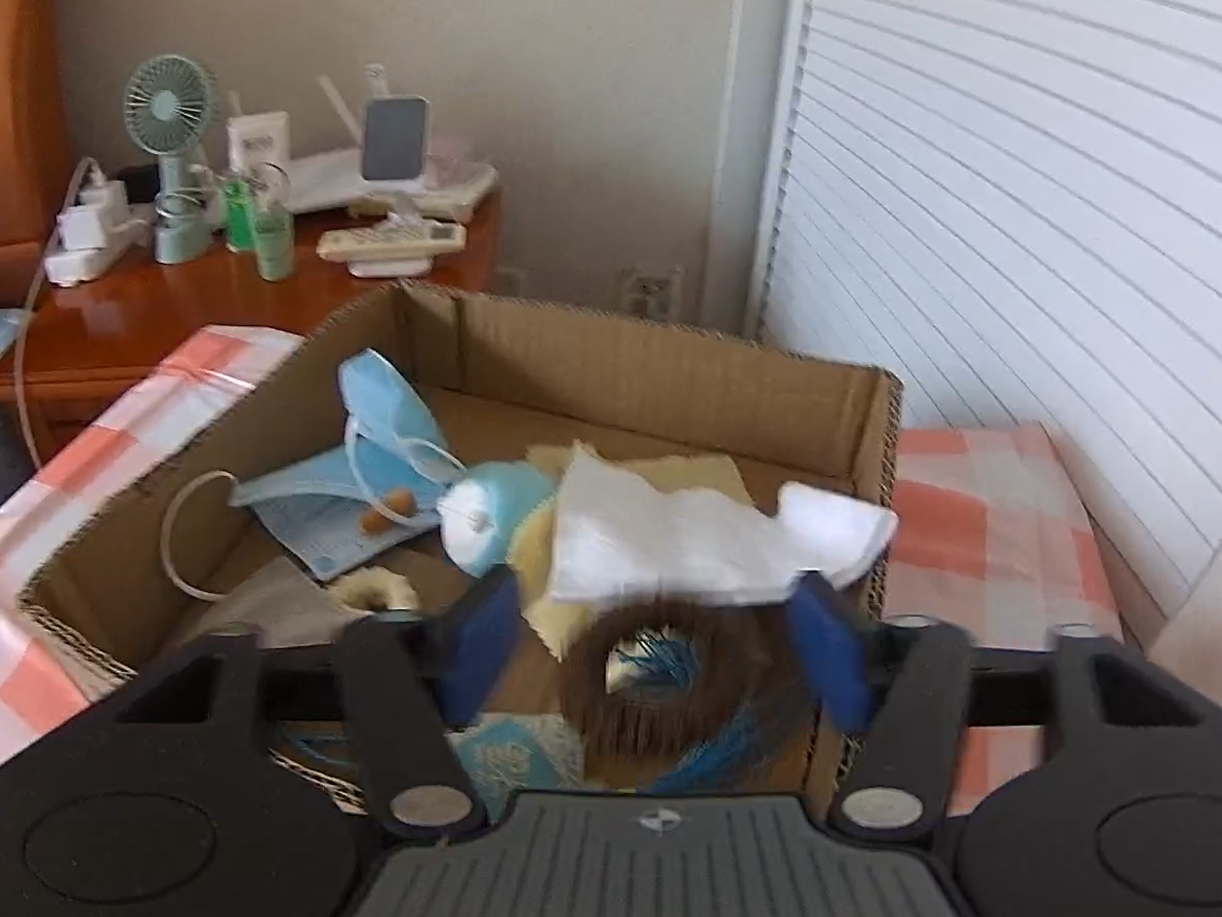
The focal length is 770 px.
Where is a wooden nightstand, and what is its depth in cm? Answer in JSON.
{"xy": [100, 336], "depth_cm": 53.3}
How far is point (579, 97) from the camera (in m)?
0.845
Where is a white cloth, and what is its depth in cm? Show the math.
Position in the image: (624, 540)
Endpoints: (556, 522), (867, 569)
Apparent size = sqrt((867 - 556)**2 + (569 - 522)**2) = 315 px
Real size ~ 10.3 cm
Distance from the camera = focal length * real size / apparent size = 770 * 10.3 / 315 = 25.2 cm
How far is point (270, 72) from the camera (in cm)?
74.8
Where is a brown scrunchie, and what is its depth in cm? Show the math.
Position in the image: (619, 725)
Endpoints: (559, 683), (758, 675)
Apparent size = sqrt((758 - 559)**2 + (683 - 675)**2) = 199 px
Real size ~ 6.2 cm
Distance from the camera = focal length * real size / apparent size = 770 * 6.2 / 199 = 24.0 cm
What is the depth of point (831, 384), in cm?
33.2
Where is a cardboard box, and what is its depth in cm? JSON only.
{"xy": [505, 373], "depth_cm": 37.4}
